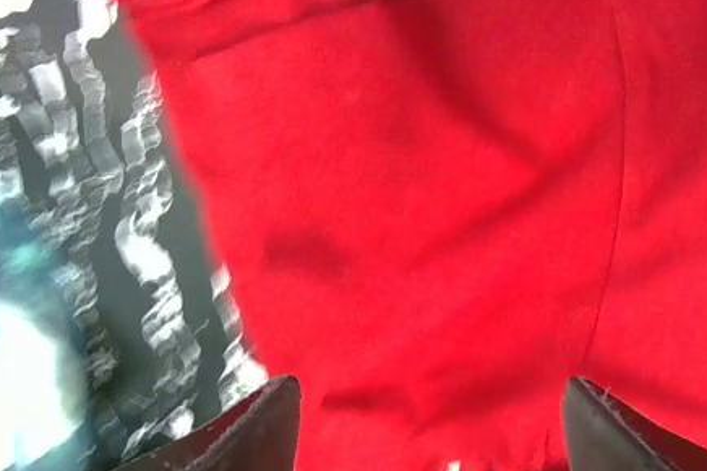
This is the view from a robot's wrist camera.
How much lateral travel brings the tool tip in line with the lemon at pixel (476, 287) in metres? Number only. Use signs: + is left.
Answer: no lemon in view
Find a rumpled red cloth and give the pixel.
Answer: (462, 156)
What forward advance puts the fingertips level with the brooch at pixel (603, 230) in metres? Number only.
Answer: not in this picture
